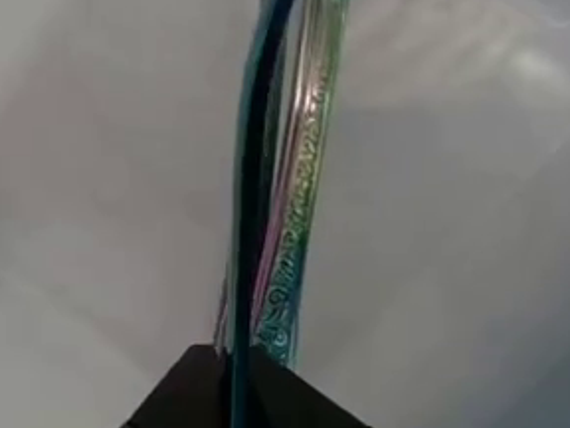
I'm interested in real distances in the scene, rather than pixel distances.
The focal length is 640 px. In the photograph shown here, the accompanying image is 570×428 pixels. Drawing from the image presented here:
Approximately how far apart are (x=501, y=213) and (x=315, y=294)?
5.1 centimetres

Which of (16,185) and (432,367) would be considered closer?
(16,185)

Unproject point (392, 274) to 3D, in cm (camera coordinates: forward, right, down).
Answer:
(17.7, 2.8, 1.6)

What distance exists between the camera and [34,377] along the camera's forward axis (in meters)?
0.177

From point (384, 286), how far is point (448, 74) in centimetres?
5.5

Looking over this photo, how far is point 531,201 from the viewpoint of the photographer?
0.175m

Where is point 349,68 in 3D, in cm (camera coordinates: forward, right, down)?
(16.5, 1.5, -3.5)

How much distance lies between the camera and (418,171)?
0.171m

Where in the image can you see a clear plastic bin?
(20, 201)

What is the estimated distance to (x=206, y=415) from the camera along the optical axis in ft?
0.247

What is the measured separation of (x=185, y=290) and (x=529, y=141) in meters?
0.094

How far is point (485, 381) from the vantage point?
18.7cm

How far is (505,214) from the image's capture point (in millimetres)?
176

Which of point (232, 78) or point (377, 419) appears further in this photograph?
point (377, 419)

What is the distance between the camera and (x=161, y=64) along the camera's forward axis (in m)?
0.160

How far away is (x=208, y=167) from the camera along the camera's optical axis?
0.167 meters
